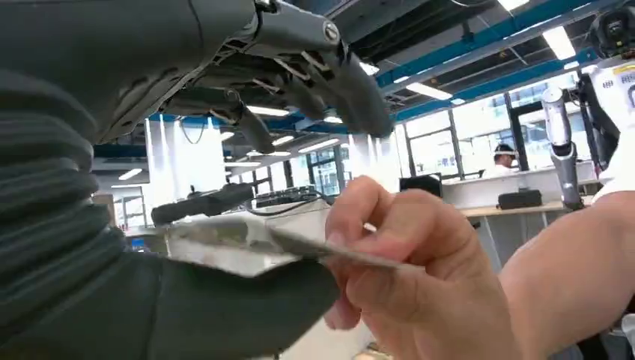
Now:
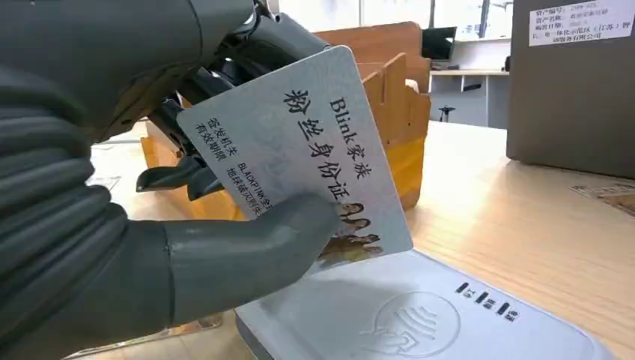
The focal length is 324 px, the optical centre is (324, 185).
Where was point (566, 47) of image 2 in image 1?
out of view
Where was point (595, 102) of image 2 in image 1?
out of view
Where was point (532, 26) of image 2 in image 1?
out of view
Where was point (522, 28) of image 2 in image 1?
out of view
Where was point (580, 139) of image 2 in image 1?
out of view
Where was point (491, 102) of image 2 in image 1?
[496, 239]
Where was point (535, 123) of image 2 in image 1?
out of view
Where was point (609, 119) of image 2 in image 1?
out of view
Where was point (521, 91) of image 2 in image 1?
out of view
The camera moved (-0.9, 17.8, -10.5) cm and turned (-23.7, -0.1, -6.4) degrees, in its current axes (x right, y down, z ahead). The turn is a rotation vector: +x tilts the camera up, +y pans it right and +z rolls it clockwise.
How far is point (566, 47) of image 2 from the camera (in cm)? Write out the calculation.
In image 1: out of view, so can't triangulate
Estimated depth ≈ 27.3 cm
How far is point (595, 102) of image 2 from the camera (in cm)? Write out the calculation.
In image 1: out of view, so can't triangulate
Estimated depth ≈ 28.1 cm
